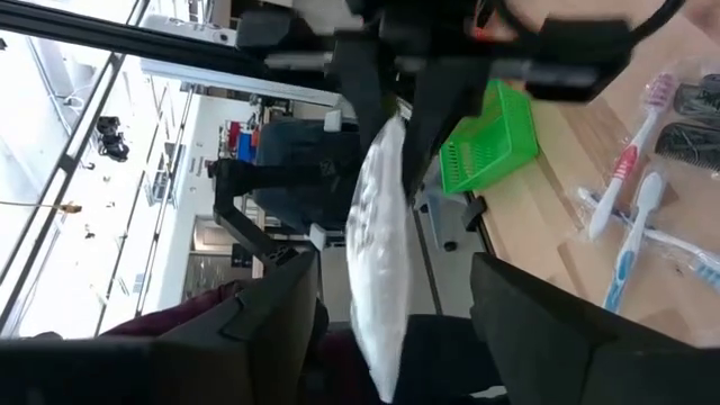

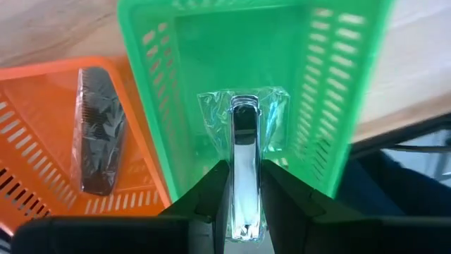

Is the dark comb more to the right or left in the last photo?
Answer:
left
